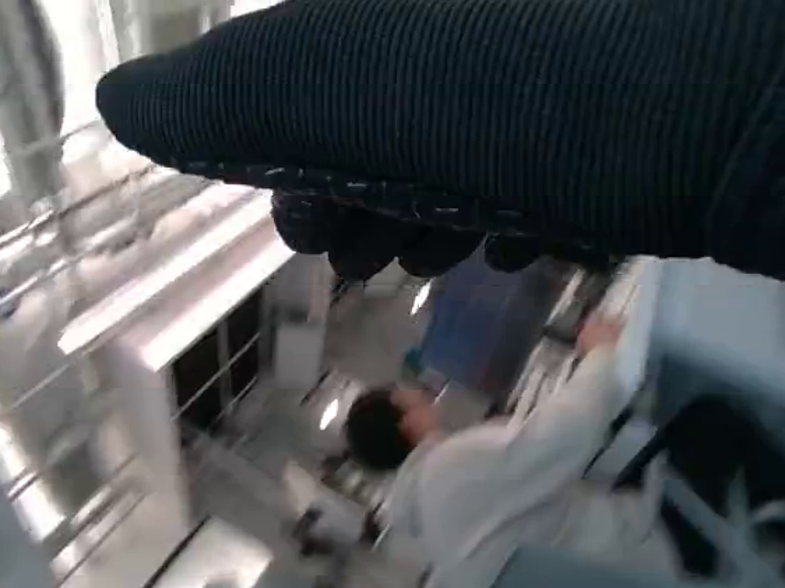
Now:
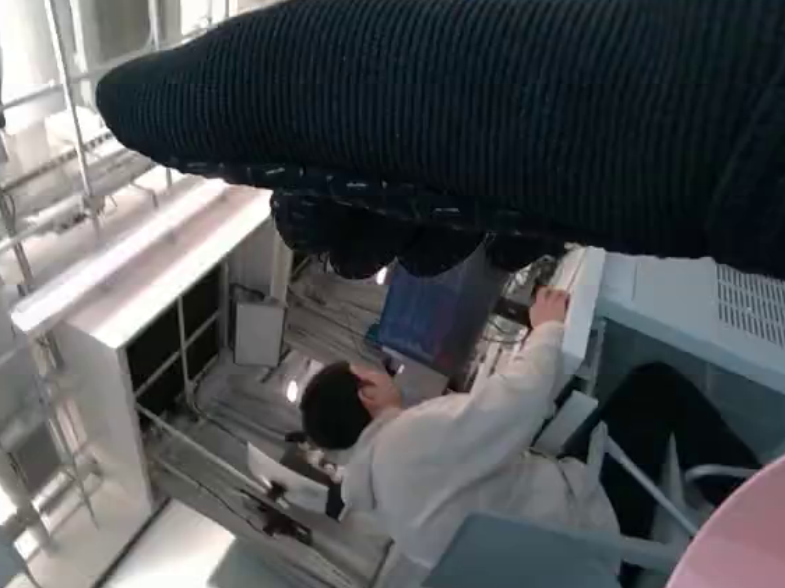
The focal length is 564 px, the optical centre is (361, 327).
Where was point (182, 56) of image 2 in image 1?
on the gripper
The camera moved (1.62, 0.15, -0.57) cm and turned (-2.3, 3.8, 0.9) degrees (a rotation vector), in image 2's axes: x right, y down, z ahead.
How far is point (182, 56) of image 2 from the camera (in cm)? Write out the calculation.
In image 1: it moves with the camera, so can't triangulate
Estimated depth ≈ 8.8 cm
